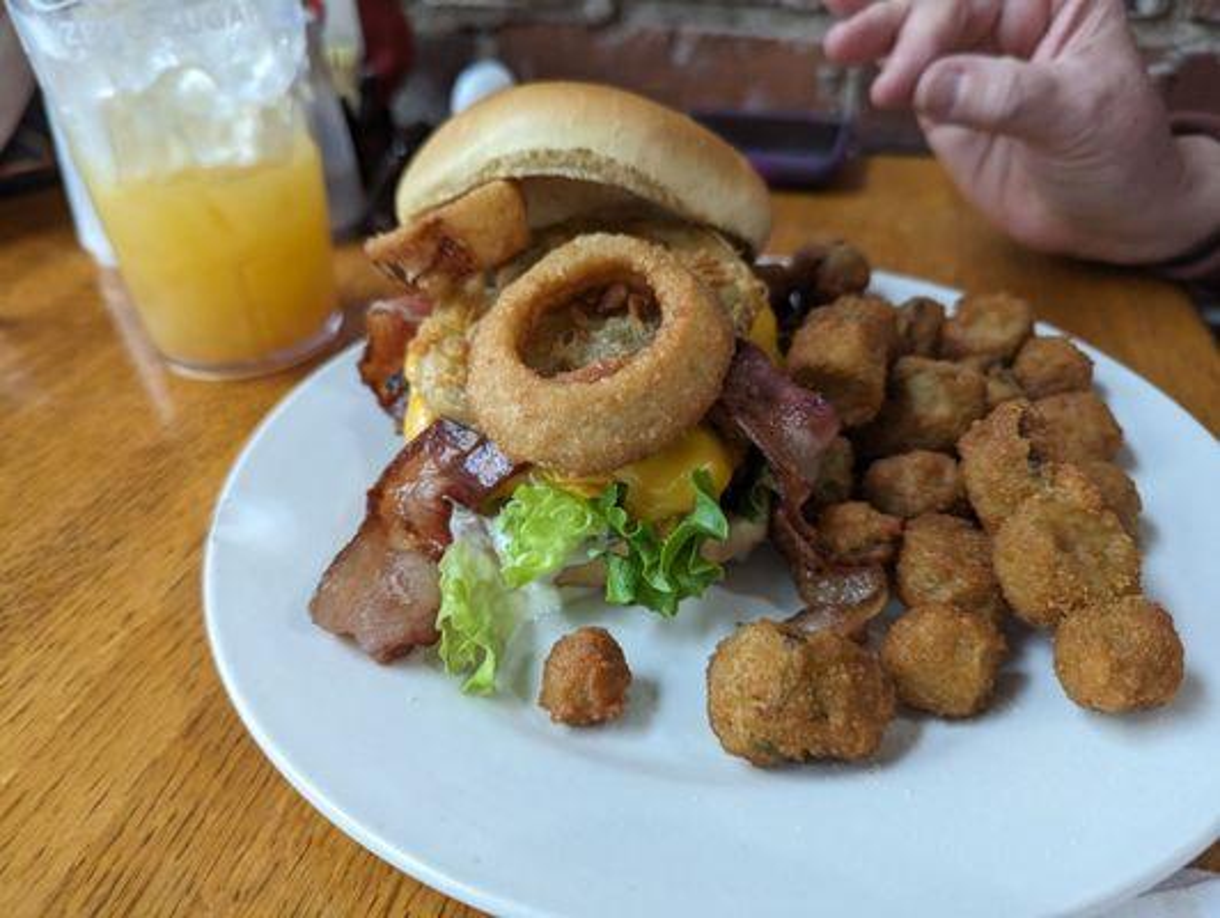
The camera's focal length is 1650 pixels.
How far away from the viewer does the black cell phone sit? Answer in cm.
around 73.7cm
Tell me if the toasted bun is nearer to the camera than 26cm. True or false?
false
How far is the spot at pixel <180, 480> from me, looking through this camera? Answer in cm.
around 53.1cm
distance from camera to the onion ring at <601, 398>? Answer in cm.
around 44.3cm
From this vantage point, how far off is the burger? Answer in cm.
around 45.0cm
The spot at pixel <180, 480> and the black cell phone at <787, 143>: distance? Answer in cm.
around 33.5cm
